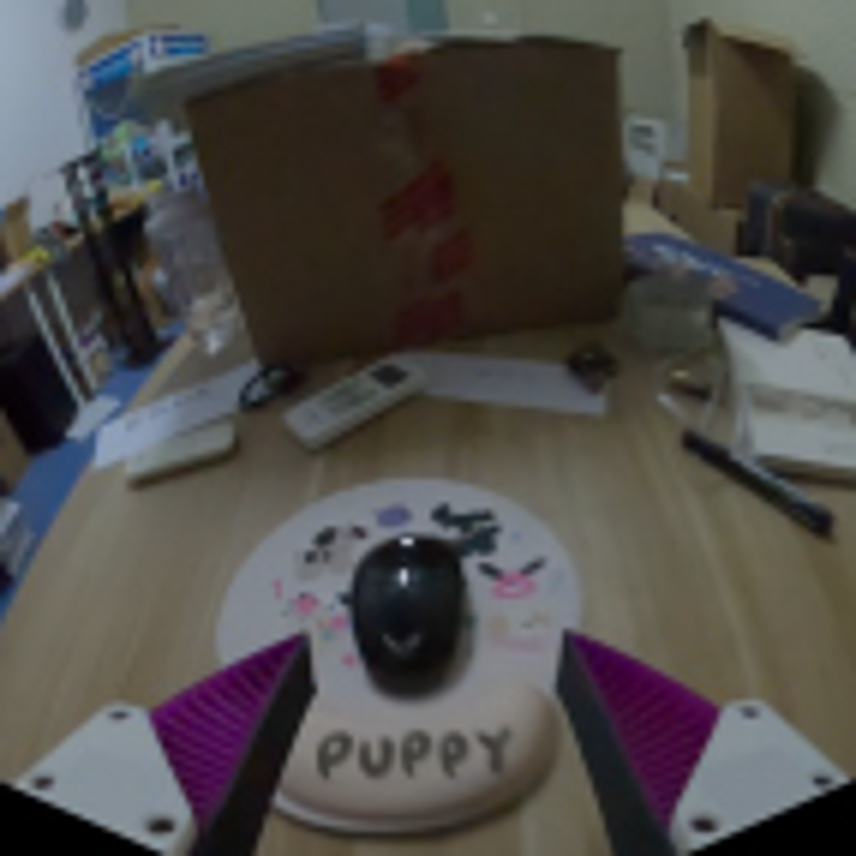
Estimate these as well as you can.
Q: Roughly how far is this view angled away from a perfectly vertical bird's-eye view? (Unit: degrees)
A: Around 52°.
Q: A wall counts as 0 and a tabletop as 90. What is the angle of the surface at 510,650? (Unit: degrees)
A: Around 89°.
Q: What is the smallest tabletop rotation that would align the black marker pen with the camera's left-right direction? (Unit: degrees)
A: Around 54°.
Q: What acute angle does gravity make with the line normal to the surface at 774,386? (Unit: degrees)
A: Around 1°.
